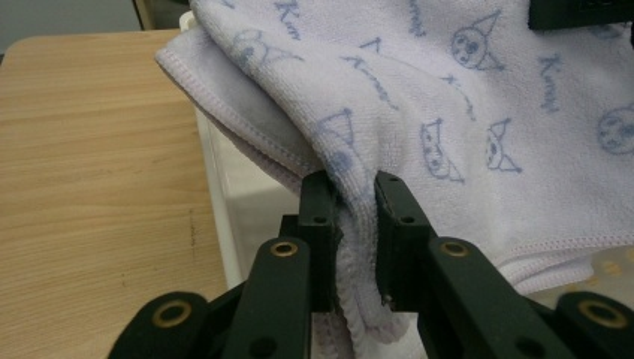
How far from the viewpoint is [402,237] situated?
2.99 inches

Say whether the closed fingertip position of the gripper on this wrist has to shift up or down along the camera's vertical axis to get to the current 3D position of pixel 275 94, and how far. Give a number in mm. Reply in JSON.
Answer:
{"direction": "up", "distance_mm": 31}

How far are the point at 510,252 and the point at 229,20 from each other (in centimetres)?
15.1

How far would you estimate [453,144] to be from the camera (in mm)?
143

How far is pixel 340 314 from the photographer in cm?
9.3

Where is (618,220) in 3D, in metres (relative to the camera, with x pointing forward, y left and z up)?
(0.144, -0.135, -0.019)

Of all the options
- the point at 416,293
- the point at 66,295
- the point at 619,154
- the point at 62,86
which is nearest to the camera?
the point at 416,293

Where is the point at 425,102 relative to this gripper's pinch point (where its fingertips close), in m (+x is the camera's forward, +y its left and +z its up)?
(0.023, -0.035, 0.039)

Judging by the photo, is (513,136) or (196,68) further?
(513,136)

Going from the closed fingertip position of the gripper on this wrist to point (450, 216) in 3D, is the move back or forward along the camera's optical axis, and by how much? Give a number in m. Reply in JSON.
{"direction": "forward", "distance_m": 0.021}

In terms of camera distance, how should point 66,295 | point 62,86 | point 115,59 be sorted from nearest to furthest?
point 66,295 → point 62,86 → point 115,59

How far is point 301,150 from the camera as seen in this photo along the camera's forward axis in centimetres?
10.7

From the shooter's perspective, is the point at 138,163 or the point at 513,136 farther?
the point at 138,163

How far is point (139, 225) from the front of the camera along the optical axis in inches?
8.71

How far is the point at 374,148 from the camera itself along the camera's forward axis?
0.102 m

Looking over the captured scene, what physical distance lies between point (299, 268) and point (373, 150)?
51mm

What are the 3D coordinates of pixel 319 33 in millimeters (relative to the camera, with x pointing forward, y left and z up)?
(127, -1, 57)

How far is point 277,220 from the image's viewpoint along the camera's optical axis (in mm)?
234

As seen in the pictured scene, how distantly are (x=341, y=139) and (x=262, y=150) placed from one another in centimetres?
3.0

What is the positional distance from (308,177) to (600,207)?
0.475ft

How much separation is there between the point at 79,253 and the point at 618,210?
0.968 ft

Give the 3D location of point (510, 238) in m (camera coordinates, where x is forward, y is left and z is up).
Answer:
(0.152, -0.092, -0.028)

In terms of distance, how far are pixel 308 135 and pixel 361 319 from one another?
0.183ft

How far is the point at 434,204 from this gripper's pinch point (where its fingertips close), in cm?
4.2

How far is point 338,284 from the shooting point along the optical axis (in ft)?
0.294

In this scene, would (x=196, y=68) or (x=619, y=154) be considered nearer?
(x=196, y=68)

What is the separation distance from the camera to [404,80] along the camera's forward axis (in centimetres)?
13.1
